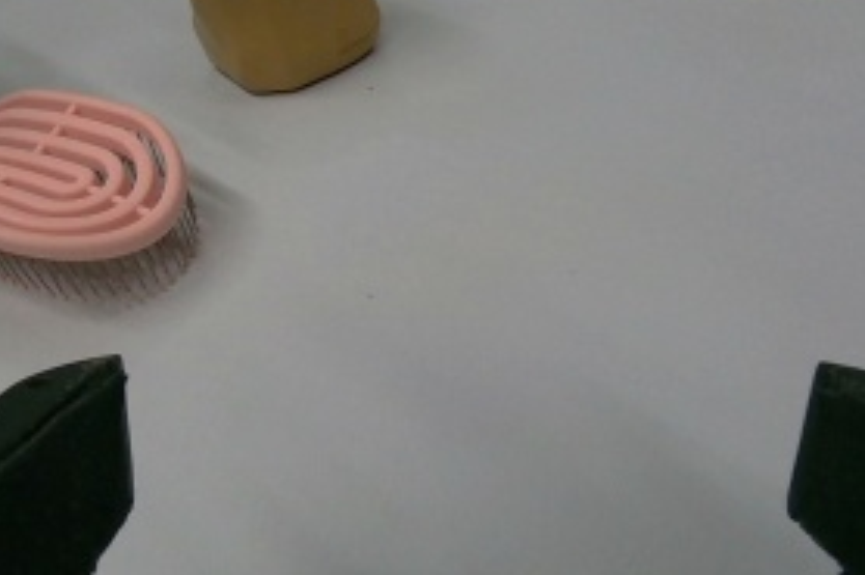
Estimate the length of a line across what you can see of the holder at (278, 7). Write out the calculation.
Actual span ≈ 8.2 cm
Edge pixels: (194, 24), (378, 24)
Span in pixels = 378 − 194 = 184 px
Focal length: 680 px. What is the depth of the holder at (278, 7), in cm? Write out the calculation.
Distance = focal length × actual span ÷ span in pixels = 680 × 8.2 ÷ 184 = 30.3 cm
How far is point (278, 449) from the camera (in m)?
0.184
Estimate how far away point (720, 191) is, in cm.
23.0
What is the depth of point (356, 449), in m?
0.181
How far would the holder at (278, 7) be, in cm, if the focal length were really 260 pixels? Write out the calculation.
Distance = focal length × actual span ÷ span in pixels = 260 × 8.2 ÷ 184 = 11.6 cm
